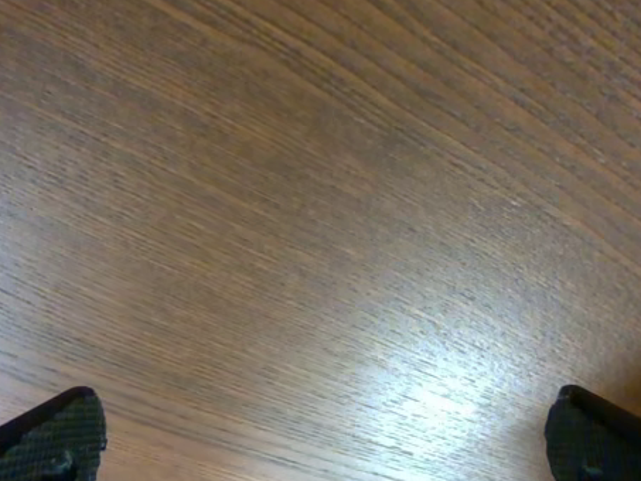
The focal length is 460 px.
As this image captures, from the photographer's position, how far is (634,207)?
0.540 feet

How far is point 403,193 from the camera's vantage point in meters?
0.160

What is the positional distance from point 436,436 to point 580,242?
0.112 meters

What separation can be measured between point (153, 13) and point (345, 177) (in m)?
0.076

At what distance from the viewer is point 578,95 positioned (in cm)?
14.6

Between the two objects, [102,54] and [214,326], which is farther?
[214,326]

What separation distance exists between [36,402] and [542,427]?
23.1 cm

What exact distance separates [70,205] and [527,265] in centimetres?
16.8

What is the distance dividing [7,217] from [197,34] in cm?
9.2

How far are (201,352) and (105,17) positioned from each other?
0.408ft

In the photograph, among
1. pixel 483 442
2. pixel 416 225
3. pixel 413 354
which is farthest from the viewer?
pixel 483 442

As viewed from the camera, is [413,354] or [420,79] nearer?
[420,79]

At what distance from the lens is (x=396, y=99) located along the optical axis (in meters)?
0.146

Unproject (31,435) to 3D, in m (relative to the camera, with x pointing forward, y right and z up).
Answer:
(0.074, -0.046, -0.031)

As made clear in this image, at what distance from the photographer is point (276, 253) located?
0.170m

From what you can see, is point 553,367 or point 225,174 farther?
point 553,367

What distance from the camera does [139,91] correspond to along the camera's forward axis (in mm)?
143

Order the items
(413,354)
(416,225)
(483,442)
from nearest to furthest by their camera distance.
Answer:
(416,225)
(413,354)
(483,442)

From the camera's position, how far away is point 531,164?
0.156m

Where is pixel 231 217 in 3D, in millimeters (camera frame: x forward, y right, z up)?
(163, -31, 8)

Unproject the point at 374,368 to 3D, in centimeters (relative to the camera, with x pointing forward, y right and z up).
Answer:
(19.5, 2.3, -5.5)

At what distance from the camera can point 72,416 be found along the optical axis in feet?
0.280

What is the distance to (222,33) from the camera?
13.6cm
